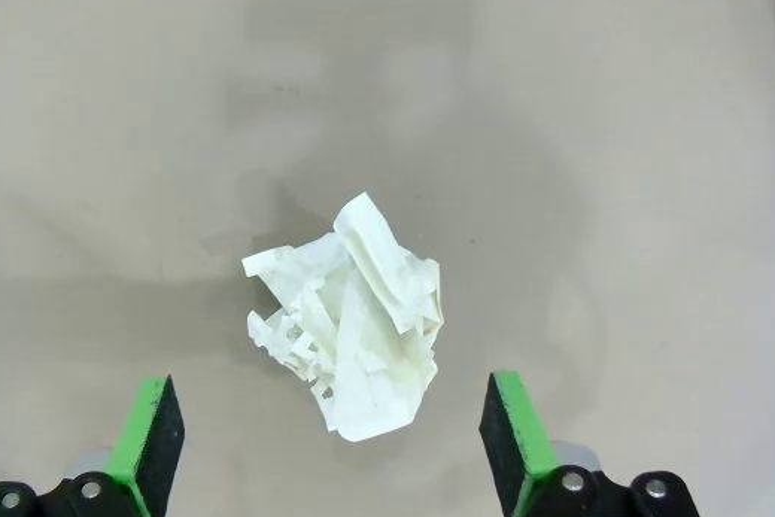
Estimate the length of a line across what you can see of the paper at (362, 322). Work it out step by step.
Real size ≈ 6.3 cm
Opposite edges: (299, 248), (422, 393)
Size in the image = √((422 - 299)² + (393 - 248)²) = 190 px
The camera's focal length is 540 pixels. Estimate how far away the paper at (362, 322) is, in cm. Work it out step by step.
Depth = focal length · real size / size in the image = 540 · 6.3 / 190 = 17.9 cm
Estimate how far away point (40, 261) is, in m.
0.19
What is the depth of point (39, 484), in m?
0.22
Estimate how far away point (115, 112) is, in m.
0.18
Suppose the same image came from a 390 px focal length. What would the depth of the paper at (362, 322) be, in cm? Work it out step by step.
Depth = focal length · real size / size in the image = 390 · 6.3 / 190 = 12.9 cm
